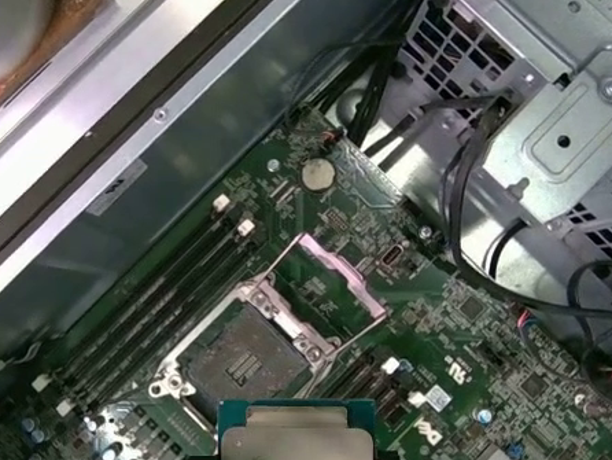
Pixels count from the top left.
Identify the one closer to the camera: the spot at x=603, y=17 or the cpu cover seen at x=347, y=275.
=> spot at x=603, y=17
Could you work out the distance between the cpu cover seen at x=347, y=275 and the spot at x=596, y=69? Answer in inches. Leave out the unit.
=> 6
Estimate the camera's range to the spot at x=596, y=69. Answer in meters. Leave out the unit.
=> 0.27
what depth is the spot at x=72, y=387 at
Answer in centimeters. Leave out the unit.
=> 31
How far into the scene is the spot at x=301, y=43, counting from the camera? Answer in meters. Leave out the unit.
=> 0.25
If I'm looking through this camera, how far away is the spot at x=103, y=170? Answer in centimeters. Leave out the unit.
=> 18
